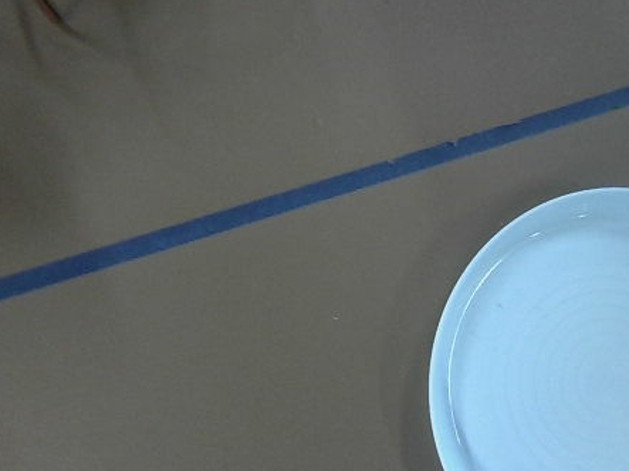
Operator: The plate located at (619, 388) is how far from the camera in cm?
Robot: The plate located at (619, 388) is at a depth of 29.1 centimetres.
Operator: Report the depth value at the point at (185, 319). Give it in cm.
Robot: Relative to the camera, the point at (185, 319) sits at a depth of 27.8 centimetres.
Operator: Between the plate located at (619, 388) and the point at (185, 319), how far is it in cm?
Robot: A straight line from the point at (185, 319) to the plate located at (619, 388) would be 19.7 centimetres long.
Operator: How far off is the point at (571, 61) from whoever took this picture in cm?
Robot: From the look of it, the point at (571, 61) is 29.8 centimetres from the camera.
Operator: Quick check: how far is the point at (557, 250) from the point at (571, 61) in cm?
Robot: The vector from the point at (557, 250) to the point at (571, 61) has a length of 8.7 centimetres.
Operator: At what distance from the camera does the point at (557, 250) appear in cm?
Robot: From the look of it, the point at (557, 250) is 29.1 centimetres from the camera.
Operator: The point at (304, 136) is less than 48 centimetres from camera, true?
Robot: yes
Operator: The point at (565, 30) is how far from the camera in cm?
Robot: Along the camera's viewing axis, the point at (565, 30) is 29.9 centimetres out.
